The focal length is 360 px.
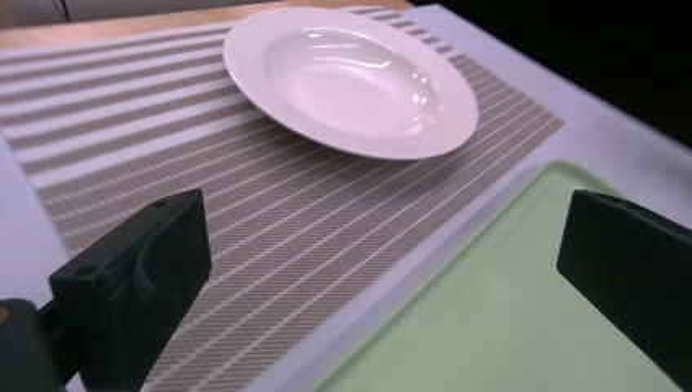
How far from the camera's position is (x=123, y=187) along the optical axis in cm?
20.7

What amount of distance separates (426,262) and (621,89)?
2.481 feet

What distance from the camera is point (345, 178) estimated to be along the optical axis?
0.257m

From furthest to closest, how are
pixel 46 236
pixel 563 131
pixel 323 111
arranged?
pixel 563 131, pixel 323 111, pixel 46 236

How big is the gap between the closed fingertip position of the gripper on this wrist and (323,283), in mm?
101

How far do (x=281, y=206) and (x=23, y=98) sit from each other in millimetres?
186

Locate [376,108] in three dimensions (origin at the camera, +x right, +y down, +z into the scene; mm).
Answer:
(27, -78, 314)

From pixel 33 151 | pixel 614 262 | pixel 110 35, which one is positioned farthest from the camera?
pixel 110 35

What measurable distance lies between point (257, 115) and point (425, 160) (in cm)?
14.1

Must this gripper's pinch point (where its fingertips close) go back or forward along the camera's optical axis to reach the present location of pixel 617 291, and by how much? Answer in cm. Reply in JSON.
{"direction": "back", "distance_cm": 3.5}

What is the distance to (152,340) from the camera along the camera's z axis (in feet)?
0.217

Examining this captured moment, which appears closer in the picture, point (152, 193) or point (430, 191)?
point (152, 193)

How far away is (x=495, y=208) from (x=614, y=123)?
285mm

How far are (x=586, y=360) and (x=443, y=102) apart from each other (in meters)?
0.213

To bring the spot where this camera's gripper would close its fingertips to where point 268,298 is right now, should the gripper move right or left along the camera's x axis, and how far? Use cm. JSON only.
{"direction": "left", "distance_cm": 5.0}

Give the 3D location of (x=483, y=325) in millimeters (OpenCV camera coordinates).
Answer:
(79, 74, 203)

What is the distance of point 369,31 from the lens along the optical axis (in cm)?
35.8

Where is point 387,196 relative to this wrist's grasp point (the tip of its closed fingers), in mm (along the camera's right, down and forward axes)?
(20, -2, 144)

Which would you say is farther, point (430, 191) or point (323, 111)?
point (323, 111)

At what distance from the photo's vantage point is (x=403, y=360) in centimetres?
17.8

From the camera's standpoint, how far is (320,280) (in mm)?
200

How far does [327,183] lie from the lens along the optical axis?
249mm

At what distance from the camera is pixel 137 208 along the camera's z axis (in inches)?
7.89

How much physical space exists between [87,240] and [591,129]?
487 millimetres

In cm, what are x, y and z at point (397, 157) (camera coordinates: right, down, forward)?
(3.4, -2.5, 23.1)

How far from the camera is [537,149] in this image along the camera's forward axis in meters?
0.352

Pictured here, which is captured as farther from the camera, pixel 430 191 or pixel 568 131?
pixel 568 131
